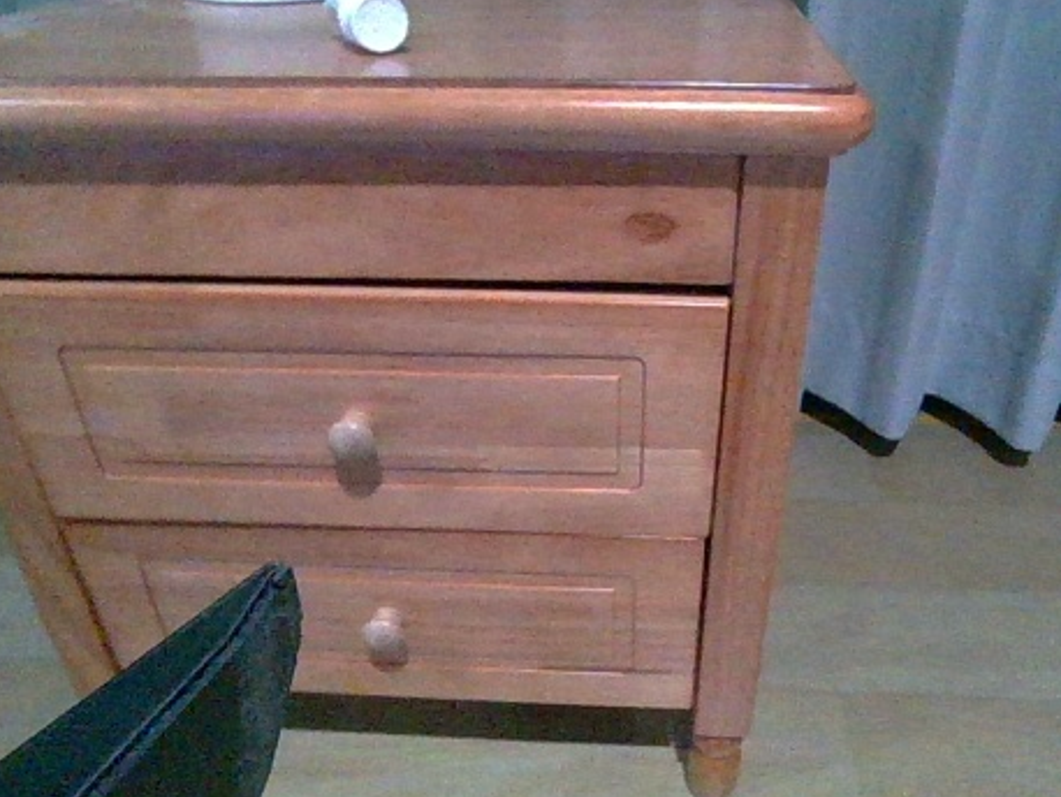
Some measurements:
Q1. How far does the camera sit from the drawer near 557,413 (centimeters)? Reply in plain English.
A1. In this image, the depth of the drawer near 557,413 is roughly 47.6 centimeters.

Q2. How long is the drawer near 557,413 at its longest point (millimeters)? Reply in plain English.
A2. The overall length of the drawer near 557,413 works out to 377 millimeters.

